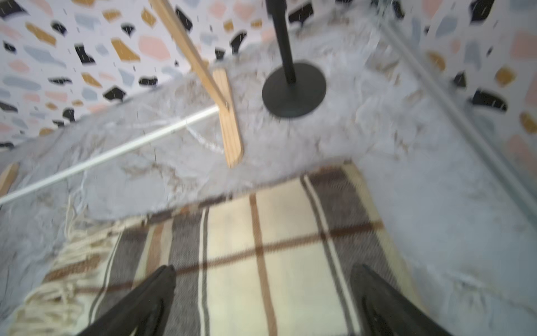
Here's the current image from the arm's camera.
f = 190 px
What's the lateral misalignment of the cloth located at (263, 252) relative to the jaws (cm)? Reply in plain English.

The horizontal offset in the image from the tool tip to the cloth is 0.2cm to the left.

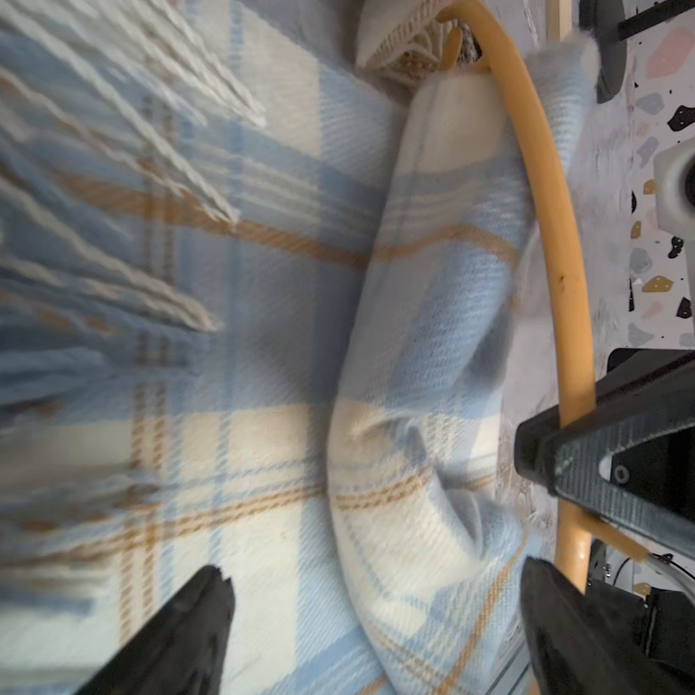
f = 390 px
What's the lateral misalignment of the cloth located at (142, 469) relative to the jaws (cm)? Reply in plain English.

The horizontal offset in the image from the tool tip to the cloth located at (142, 469) is 6.9cm to the left.

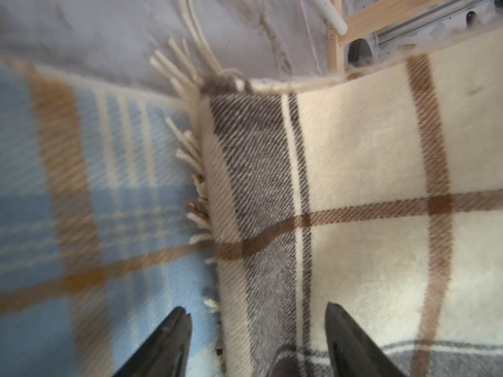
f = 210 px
What's the lateral misalignment of the cloth located at (81, 263) relative to the jaws (cm)? Reply in plain English.

The horizontal offset in the image from the tool tip to the cloth located at (81, 263) is 6.9cm to the left.

